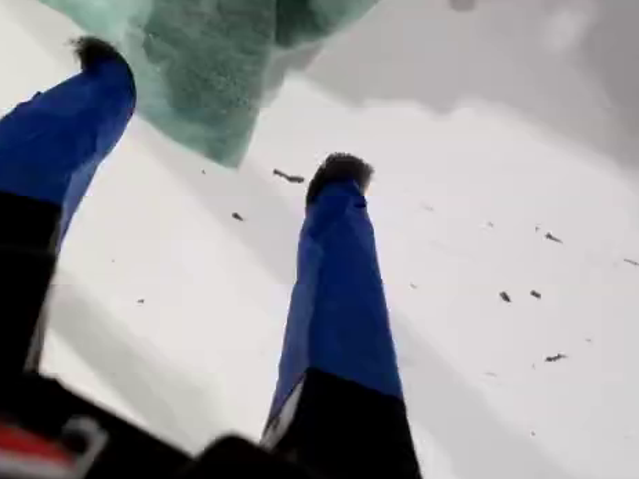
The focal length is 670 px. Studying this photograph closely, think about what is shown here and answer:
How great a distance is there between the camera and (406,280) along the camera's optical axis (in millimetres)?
222

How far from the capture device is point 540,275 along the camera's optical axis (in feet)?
0.64

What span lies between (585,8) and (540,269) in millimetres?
75

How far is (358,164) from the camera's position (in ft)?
0.66

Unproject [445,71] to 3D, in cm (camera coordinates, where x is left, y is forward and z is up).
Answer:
(-3.2, 17.1, 4.2)

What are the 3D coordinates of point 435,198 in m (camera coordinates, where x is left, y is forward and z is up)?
(-0.034, 0.197, 0.012)

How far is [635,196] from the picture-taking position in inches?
6.62

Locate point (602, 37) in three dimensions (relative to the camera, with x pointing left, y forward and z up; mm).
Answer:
(-61, 149, 44)

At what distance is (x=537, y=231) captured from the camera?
18.7cm

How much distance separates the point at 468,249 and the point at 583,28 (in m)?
0.07

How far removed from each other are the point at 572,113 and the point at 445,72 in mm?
32

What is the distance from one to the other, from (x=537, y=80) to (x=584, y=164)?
0.082 ft

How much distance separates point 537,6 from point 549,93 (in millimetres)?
21

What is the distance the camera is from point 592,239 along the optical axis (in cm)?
18.1

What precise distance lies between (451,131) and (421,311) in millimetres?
70

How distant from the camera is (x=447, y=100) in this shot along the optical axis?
175mm

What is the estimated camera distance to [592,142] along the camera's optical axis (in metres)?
0.16

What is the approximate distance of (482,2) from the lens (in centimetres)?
15.7
